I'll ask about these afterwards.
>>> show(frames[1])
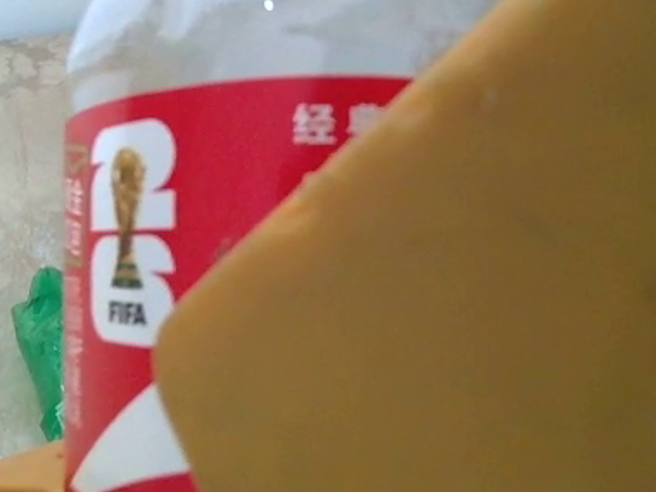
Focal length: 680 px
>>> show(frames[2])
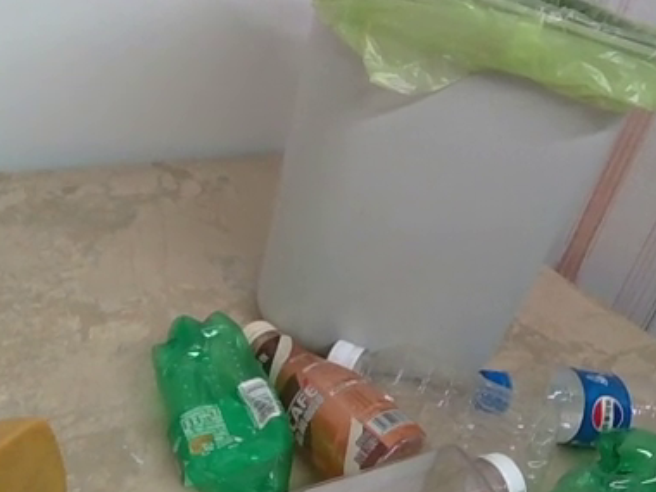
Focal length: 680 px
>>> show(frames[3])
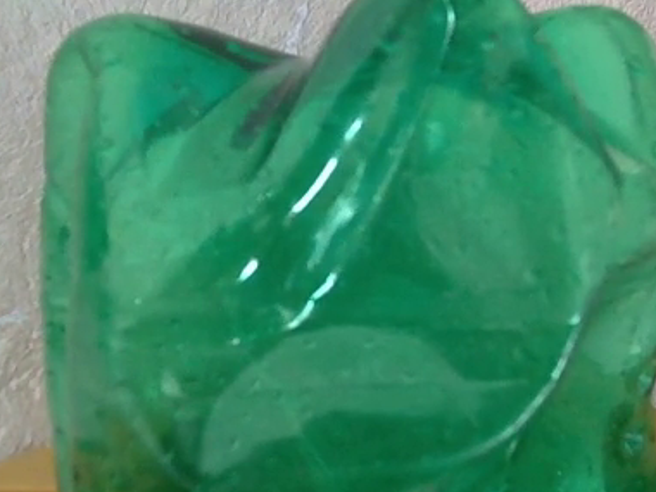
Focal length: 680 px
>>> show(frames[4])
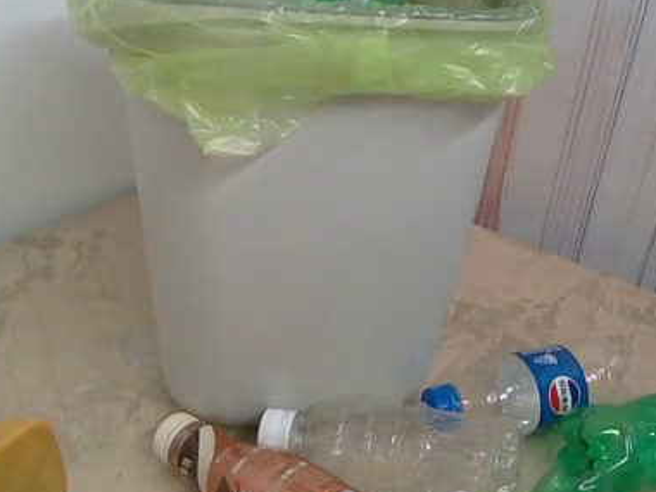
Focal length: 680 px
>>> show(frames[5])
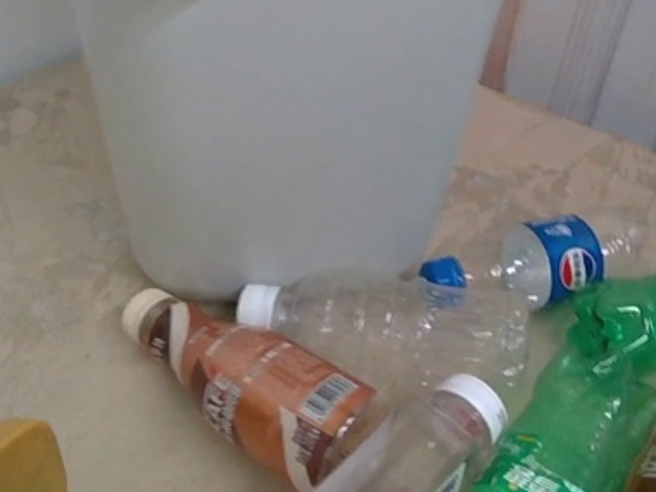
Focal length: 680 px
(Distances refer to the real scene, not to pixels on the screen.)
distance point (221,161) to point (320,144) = 5 cm
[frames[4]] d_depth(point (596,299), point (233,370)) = 21 cm
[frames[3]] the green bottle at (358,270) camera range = 6 cm
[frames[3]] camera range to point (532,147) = 6 cm
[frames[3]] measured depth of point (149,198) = 6 cm
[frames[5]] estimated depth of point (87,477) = 35 cm
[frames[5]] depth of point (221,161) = 34 cm
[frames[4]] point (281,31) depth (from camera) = 30 cm
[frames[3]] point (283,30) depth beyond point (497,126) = 3 cm
